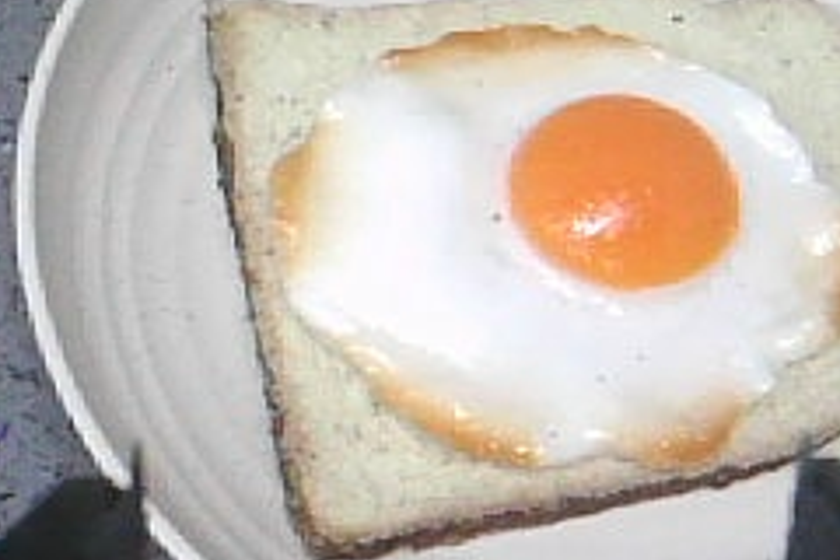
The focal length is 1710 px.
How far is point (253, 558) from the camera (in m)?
0.274
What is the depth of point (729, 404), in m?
0.293
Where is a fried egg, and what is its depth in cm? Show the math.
Pixel: (561, 236)
Edges: (385, 56), (736, 417)
Span in the image = √((736 - 385)² + (417 - 56)²) = 504 px
Physical span ≈ 9.0 cm
Distance from the camera = focal length × physical span / span in the image = 1710 × 9.0 / 504 = 30.5 cm
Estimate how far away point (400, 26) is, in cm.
32.3
